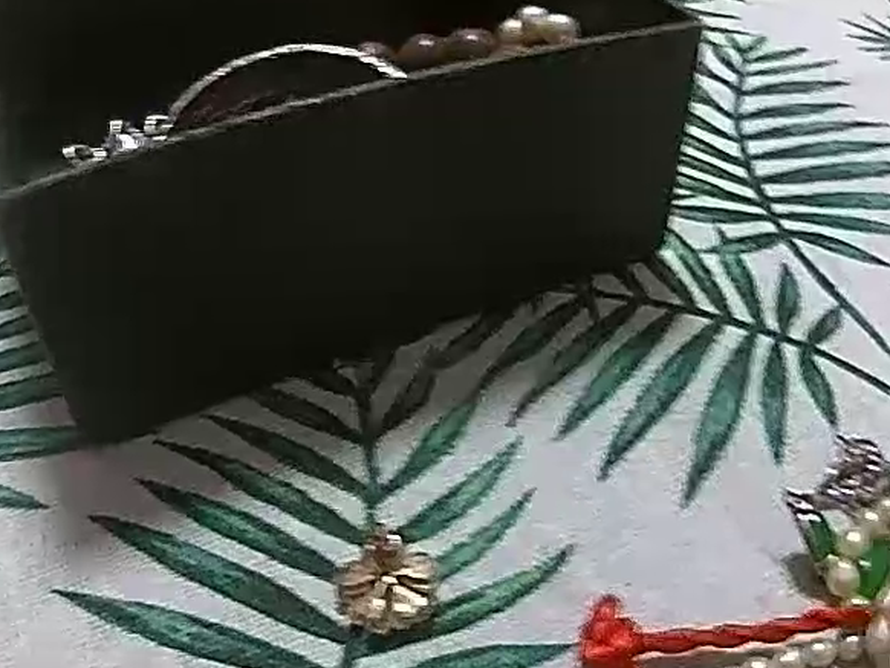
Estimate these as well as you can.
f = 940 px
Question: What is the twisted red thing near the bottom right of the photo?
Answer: It is a red cord with a knotted end.

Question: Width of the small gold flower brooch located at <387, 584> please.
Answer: Approx. 1.6 centimeters

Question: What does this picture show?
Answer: An open black box with jewellery inside sits on a white cloth with a green leaf print, with a small gold ornament and some beaded, red-corded jewellery lying nearby.

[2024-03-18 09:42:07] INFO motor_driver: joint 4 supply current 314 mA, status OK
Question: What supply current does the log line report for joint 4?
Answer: The log reports a supply current of 314 mA for joint 4.

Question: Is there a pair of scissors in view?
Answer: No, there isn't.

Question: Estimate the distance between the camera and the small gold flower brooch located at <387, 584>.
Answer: Approx. 14.1 centimeters

